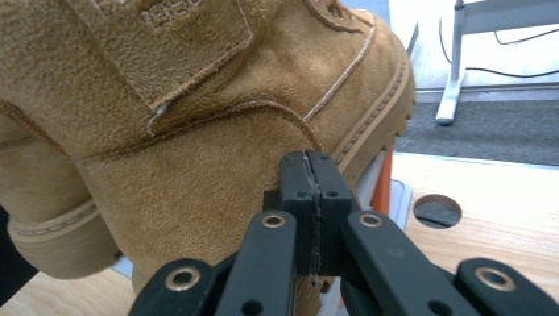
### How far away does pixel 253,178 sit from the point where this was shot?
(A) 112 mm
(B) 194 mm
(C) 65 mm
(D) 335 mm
(A)

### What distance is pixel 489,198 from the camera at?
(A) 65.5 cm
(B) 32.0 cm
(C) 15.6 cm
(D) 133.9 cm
(B)

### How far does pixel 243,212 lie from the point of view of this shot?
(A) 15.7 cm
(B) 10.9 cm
(B)

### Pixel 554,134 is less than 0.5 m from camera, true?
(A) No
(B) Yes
(A)

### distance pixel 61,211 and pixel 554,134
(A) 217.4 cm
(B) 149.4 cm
(B)

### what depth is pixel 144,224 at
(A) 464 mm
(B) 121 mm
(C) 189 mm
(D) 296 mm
(B)

